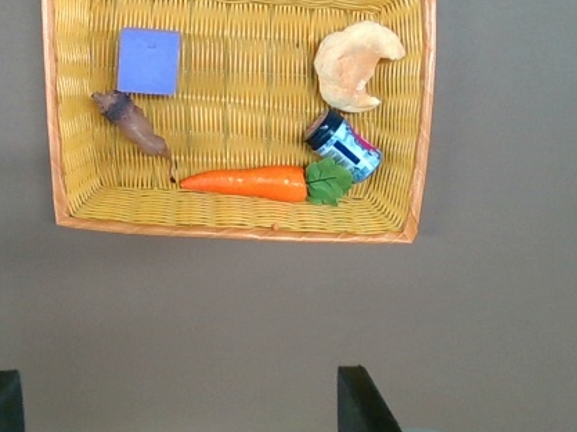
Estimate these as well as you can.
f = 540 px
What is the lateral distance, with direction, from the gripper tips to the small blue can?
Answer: 13.8 centimeters to the right.
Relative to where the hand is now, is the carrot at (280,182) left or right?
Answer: Right.
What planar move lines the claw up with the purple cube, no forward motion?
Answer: 5.5 centimeters to the left / 14.3 centimeters up.
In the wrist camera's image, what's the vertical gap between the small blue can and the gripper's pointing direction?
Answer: 5.8 centimeters up.
